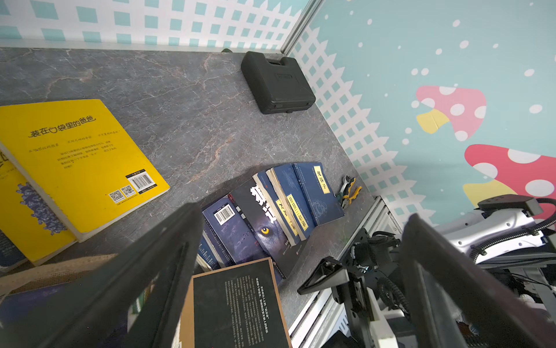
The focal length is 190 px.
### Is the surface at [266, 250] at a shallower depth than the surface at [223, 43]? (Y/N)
Y

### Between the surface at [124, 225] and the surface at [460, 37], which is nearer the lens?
surface at [124, 225]

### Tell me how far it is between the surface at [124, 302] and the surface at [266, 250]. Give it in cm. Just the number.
37.7

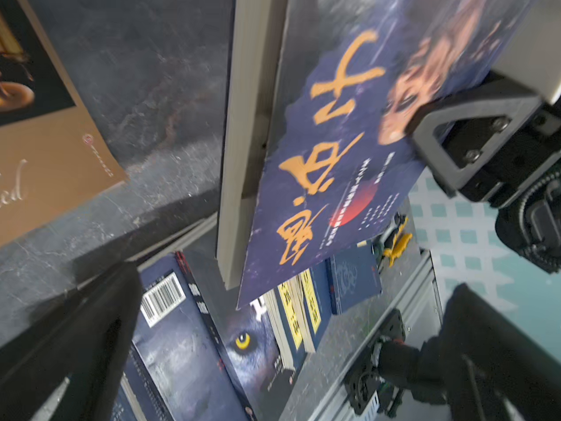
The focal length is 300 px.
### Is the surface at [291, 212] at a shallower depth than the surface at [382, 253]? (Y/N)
Y

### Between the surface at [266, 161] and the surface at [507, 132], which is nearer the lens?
surface at [266, 161]

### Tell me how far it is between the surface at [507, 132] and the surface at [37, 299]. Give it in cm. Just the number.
33.3

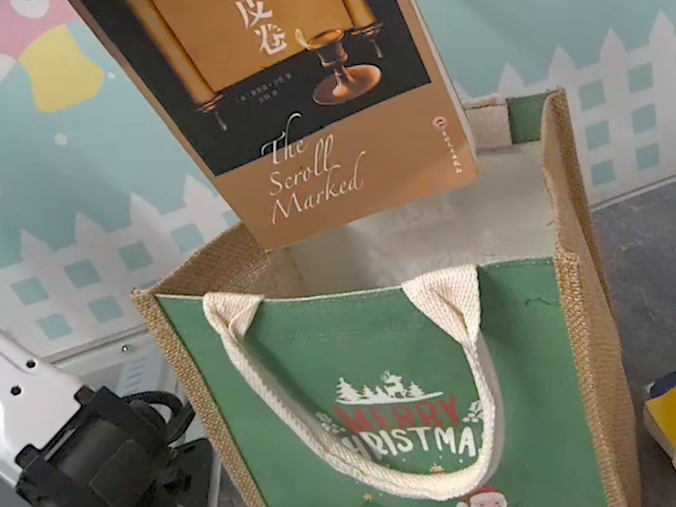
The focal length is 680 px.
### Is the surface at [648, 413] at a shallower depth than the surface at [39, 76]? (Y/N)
Y

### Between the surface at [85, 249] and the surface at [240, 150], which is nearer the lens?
surface at [240, 150]

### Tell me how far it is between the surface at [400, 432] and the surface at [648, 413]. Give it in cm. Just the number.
20.0

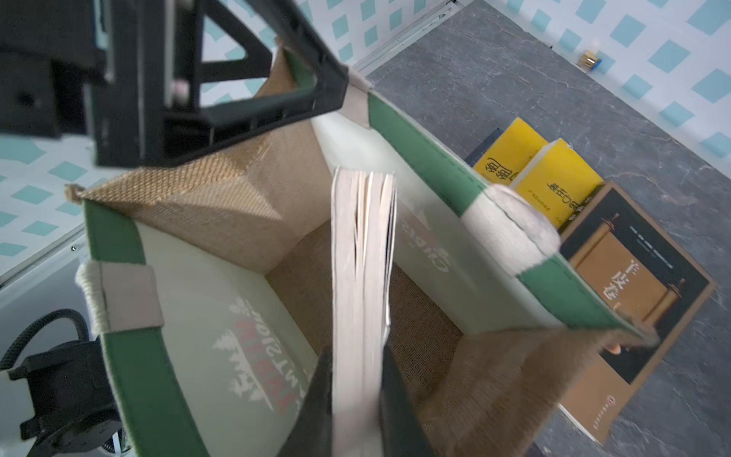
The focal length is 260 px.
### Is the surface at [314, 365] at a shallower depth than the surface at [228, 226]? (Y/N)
N

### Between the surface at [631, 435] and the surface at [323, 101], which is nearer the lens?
surface at [323, 101]

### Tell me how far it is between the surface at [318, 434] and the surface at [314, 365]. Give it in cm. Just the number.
22.6

